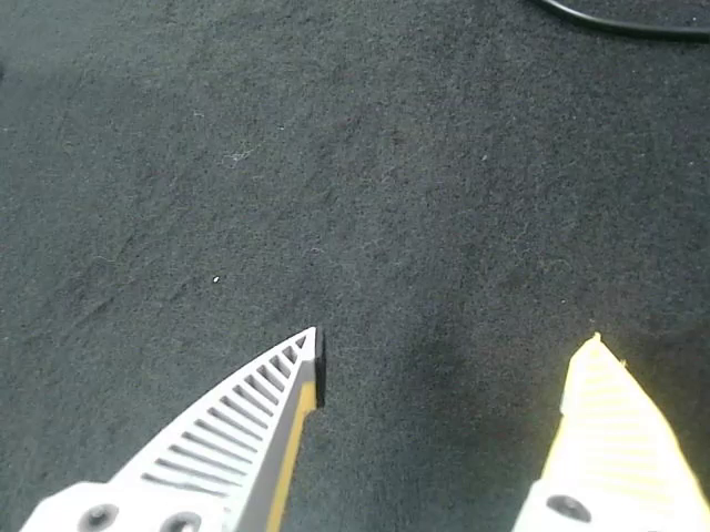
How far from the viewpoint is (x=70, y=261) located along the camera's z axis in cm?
20.4

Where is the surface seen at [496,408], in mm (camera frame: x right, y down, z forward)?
(45, 44, 151)

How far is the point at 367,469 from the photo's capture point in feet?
0.503

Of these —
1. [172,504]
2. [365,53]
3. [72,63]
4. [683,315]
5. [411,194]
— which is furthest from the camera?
[72,63]

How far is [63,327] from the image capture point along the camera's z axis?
0.638ft

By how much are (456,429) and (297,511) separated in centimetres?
5.4

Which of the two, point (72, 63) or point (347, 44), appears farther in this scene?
point (72, 63)

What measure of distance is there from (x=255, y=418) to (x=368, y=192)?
105mm

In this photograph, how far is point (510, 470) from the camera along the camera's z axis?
145 mm

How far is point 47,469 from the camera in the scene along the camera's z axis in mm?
177

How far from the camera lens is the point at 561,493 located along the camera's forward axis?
73mm

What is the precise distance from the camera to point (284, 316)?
0.175 metres

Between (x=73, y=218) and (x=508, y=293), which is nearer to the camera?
(x=508, y=293)

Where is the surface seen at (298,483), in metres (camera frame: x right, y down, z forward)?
(-0.014, 0.069, 0.157)

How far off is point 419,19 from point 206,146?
0.327 ft

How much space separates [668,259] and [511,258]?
0.045 m

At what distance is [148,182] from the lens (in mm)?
207

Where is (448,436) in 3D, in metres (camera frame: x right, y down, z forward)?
(0.031, 0.052, 0.151)

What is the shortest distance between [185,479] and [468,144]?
0.143m

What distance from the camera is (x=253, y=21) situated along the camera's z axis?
0.728 feet

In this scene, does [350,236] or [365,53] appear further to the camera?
[365,53]

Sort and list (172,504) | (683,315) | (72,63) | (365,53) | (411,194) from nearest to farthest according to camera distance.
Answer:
(172,504)
(683,315)
(411,194)
(365,53)
(72,63)

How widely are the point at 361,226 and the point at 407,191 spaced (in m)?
0.021
